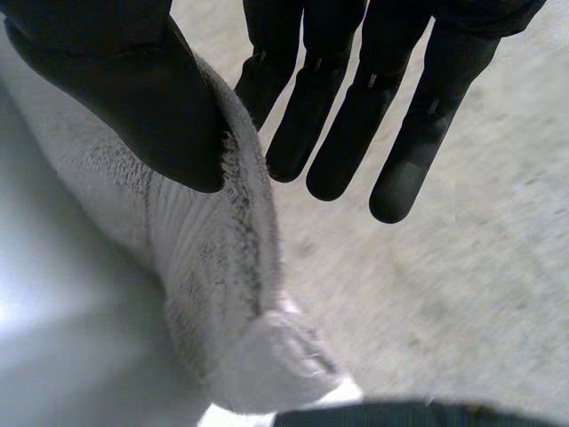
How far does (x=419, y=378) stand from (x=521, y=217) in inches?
10.25

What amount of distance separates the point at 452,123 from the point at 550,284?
0.247 m

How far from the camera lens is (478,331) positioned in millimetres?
469

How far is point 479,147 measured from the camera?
48.1 centimetres

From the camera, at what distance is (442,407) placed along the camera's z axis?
19.5 cm

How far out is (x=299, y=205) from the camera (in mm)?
548

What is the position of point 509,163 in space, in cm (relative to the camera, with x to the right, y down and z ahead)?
(30.9, -6.4, 46.9)

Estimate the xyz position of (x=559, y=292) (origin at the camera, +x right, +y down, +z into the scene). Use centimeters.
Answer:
(35.7, 10.5, 44.5)

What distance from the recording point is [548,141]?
0.457 meters

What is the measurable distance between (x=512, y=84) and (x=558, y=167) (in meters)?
0.126

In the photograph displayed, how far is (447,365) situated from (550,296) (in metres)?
0.159

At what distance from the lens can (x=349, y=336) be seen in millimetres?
517

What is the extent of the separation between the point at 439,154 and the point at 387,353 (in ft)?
0.967

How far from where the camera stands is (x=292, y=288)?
544 mm

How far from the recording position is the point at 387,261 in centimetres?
50.8

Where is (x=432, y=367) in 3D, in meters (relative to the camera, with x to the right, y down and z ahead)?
(0.210, 0.219, 0.483)

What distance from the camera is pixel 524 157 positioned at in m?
0.464

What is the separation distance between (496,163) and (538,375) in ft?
0.923
